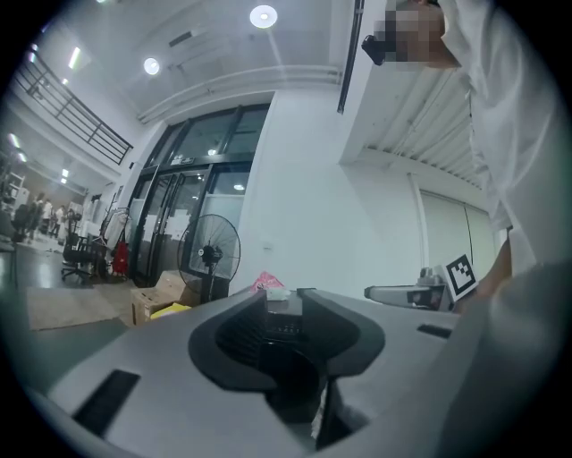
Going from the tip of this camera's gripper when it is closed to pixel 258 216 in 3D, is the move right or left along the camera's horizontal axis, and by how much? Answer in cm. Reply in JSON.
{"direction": "left", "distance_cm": 35.5}

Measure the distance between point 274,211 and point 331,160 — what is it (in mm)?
1085

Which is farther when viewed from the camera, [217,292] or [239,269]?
[217,292]

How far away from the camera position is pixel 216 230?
1.942m

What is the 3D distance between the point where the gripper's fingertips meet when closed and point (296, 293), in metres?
0.984

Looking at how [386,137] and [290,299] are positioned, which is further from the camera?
[386,137]

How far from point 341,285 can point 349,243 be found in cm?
48.5

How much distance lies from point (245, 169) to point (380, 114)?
7.083 feet

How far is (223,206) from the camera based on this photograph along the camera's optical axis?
209.4 centimetres

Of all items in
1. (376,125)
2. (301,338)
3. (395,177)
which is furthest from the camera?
(395,177)

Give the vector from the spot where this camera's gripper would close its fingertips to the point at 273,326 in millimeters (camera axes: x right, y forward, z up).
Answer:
(-71, 445, -420)

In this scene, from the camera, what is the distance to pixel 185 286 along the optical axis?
4.152 feet

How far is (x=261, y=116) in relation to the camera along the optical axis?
2.746m

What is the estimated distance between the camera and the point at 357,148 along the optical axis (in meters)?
1.420

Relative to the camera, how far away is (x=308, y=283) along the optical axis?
1.407 metres

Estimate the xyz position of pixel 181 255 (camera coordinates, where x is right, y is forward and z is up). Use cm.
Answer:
(-172.5, 186.0, -47.3)

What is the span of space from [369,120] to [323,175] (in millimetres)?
851

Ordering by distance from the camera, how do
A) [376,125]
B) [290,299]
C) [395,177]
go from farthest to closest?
[395,177] > [376,125] > [290,299]

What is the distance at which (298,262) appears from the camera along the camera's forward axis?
146.4cm

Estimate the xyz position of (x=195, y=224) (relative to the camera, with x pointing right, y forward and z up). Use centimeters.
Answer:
(-151.4, 197.4, 4.1)

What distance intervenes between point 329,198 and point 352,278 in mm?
996

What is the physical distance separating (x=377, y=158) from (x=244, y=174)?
7.161 feet

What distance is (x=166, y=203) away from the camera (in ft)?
7.143

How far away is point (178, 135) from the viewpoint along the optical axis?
2.760 meters

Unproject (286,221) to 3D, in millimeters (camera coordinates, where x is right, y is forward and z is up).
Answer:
(-9, 1582, 62)

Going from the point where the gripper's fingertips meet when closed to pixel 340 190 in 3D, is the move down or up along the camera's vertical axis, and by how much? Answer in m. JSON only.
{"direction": "up", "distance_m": 0.510}

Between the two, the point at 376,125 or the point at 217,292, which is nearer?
the point at 376,125
